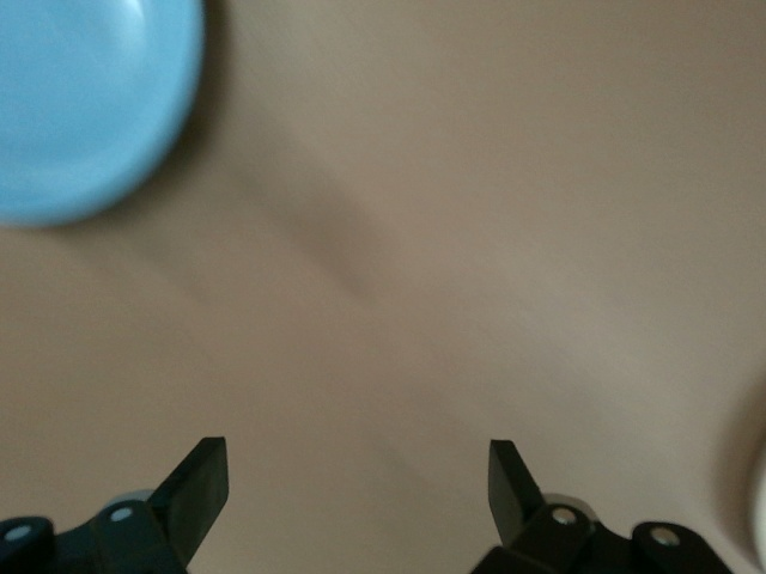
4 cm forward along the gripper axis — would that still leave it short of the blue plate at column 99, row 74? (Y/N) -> Y
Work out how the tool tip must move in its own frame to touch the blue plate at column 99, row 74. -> 13.3 cm to the left, 16.4 cm up and 7.9 cm forward
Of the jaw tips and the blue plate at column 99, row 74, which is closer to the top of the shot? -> the blue plate at column 99, row 74
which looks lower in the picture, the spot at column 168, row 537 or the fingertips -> the spot at column 168, row 537
